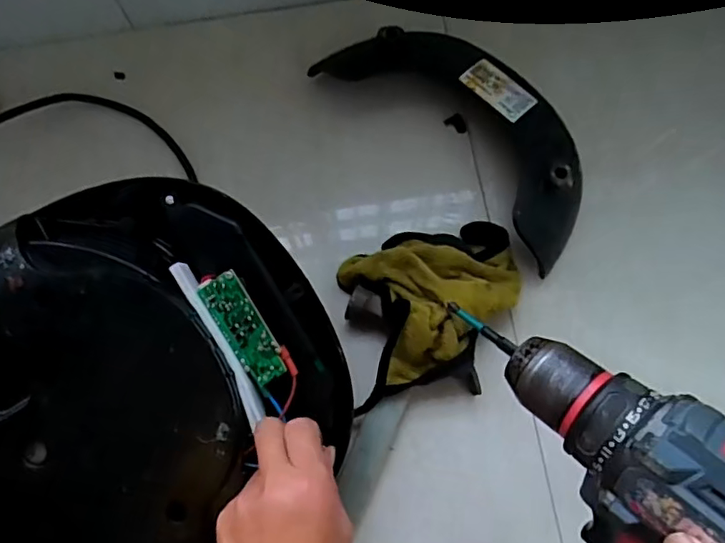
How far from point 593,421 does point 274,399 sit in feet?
0.668

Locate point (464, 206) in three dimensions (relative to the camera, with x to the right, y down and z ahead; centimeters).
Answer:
(9.3, -5.9, 52.0)

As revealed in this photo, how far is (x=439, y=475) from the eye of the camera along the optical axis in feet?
1.536

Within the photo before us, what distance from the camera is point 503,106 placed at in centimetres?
50.1

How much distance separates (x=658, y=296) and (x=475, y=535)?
265 mm

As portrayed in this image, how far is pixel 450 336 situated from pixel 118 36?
427 mm

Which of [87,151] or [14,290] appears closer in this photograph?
[14,290]

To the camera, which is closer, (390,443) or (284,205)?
(390,443)

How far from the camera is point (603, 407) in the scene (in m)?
0.251

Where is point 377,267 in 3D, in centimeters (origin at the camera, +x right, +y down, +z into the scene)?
(1.2, -0.3, 47.1)

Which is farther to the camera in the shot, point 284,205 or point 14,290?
point 284,205

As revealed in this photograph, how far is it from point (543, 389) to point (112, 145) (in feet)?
1.416

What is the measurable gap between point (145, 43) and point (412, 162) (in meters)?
0.287

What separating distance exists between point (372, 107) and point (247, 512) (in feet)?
1.245

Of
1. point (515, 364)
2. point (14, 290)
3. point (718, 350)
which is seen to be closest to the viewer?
point (515, 364)

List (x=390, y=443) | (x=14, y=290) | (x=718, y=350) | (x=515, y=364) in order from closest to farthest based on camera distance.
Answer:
(x=515, y=364), (x=14, y=290), (x=390, y=443), (x=718, y=350)

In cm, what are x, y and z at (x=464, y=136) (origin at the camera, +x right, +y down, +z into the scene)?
(9.6, -12.7, 53.7)

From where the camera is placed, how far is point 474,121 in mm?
534

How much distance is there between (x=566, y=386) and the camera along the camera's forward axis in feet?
0.865

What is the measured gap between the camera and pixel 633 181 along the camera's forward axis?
0.525 m

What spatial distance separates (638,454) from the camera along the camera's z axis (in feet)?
0.756

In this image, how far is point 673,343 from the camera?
19.77 inches

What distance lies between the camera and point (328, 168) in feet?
1.779
